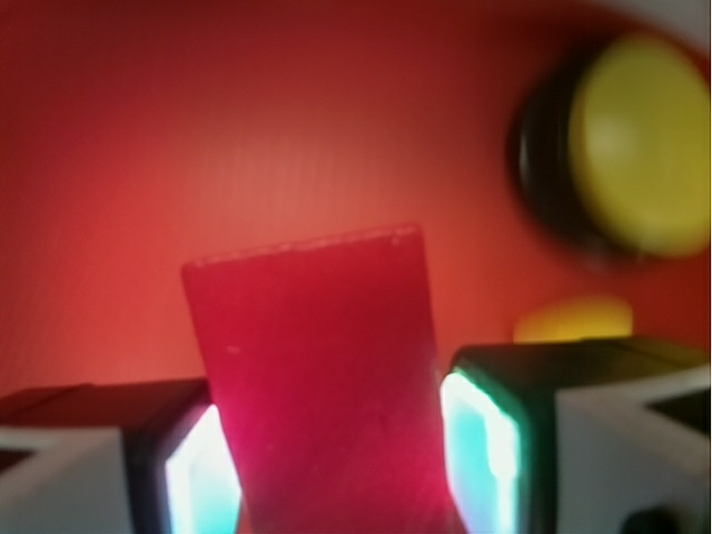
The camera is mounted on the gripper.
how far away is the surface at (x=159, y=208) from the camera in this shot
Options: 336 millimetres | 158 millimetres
158 millimetres

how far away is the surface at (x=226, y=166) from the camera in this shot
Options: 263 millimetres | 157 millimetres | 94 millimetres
157 millimetres

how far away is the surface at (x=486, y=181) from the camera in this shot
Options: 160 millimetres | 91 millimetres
160 millimetres

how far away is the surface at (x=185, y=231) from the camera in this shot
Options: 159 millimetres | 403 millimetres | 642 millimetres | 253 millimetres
159 millimetres

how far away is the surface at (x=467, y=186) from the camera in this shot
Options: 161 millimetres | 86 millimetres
161 millimetres

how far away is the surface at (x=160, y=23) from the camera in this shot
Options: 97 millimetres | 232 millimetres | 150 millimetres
150 millimetres

